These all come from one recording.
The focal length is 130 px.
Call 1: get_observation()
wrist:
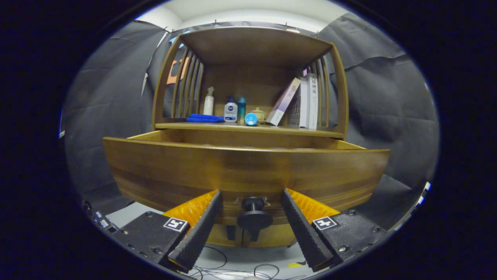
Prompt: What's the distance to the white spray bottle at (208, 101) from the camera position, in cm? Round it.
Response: 56 cm

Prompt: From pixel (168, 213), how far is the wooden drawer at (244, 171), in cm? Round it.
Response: 9 cm

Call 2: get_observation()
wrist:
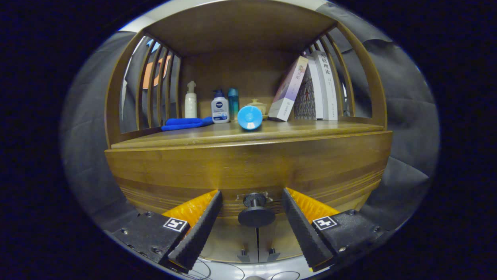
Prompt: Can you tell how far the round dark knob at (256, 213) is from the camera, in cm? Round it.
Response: 10 cm

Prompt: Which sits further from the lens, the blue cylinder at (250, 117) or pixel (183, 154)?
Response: the blue cylinder at (250, 117)

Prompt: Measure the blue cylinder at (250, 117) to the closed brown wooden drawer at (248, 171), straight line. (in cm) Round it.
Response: 7 cm

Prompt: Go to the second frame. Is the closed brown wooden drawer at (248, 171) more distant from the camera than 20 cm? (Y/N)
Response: N

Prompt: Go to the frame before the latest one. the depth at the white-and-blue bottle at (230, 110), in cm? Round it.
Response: 58 cm

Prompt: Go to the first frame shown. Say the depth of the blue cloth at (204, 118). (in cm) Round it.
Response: 49 cm

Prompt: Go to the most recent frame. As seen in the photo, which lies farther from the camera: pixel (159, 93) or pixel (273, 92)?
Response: pixel (273, 92)

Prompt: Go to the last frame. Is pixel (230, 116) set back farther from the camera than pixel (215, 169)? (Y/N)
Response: Y

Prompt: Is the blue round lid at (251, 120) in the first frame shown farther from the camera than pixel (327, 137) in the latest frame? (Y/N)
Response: Y

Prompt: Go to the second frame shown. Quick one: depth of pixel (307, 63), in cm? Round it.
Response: 29 cm

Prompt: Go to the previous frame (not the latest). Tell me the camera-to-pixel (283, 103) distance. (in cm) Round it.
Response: 45 cm

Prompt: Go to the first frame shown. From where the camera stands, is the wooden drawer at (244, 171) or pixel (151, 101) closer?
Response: the wooden drawer at (244, 171)

